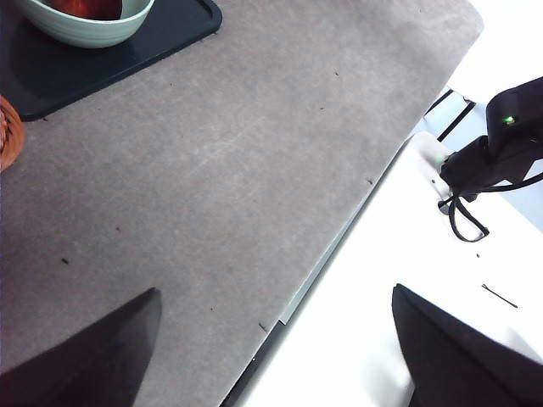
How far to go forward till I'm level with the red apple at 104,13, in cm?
27
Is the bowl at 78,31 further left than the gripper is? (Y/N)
Y
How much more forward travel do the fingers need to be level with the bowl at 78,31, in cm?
23
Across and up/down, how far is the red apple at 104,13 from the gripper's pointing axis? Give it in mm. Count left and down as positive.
[153, -109]
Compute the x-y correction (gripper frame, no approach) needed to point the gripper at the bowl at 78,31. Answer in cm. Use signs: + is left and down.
[16, -9]
